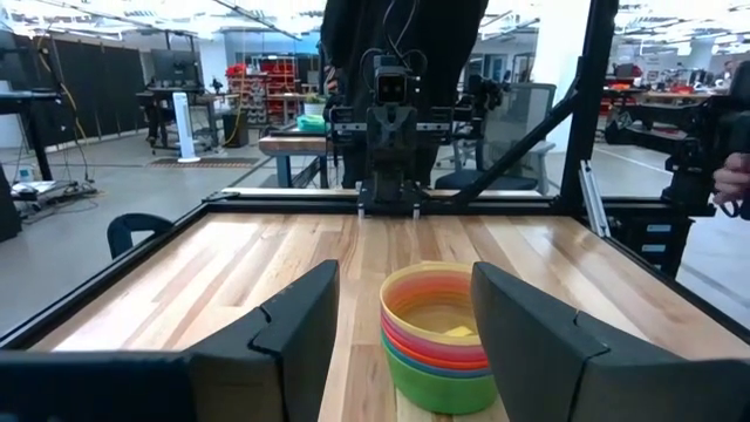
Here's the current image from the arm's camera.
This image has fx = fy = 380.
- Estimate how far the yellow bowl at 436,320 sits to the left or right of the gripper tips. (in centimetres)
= 4.8 to the right
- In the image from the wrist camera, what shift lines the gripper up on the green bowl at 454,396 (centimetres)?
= 5.0 to the right, 18.2 down
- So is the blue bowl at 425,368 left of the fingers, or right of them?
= right
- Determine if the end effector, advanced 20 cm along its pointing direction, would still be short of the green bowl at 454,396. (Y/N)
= N
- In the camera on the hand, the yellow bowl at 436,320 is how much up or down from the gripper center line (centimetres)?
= 17.3 down
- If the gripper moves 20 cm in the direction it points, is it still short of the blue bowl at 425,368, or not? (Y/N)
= N
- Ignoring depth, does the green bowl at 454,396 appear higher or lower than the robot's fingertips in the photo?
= lower
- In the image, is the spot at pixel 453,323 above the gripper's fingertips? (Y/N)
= N
